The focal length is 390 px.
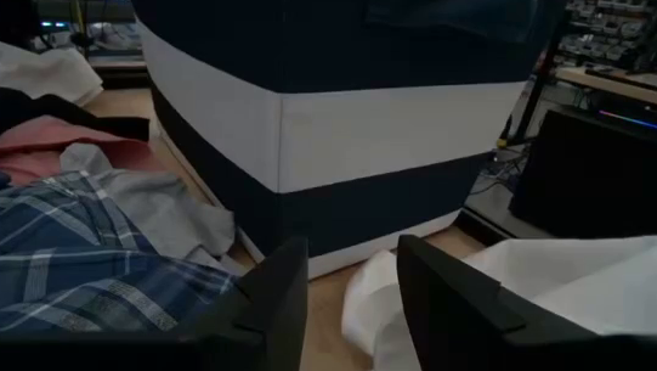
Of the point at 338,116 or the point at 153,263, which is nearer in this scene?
the point at 153,263

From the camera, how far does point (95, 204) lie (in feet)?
0.58

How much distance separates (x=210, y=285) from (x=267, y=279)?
9.1cm

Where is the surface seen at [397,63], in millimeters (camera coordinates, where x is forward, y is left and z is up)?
(233, -41, 72)

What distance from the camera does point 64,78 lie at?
1.791ft

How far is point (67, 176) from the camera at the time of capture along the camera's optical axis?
0.621 ft

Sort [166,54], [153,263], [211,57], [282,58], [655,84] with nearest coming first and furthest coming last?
[153,263] → [282,58] → [211,57] → [166,54] → [655,84]

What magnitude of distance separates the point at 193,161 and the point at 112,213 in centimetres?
21.2

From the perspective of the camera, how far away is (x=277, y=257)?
8.8cm

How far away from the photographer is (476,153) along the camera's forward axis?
0.34 metres

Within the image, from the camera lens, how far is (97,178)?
315mm

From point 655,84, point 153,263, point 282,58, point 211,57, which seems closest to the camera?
point 153,263

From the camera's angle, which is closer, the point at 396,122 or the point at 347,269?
the point at 396,122

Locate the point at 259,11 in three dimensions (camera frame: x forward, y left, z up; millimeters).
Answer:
(193, 34, 86)

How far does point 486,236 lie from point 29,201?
1.186 feet

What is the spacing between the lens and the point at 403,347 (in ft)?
0.42

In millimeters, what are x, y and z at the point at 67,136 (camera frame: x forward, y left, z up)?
(362, 249, 46)

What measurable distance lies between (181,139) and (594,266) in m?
0.35

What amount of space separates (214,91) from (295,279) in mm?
216

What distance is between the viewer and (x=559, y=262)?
7.08 inches

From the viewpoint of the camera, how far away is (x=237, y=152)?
0.880 ft

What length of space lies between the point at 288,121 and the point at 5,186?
16.1 centimetres

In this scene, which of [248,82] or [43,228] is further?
[248,82]
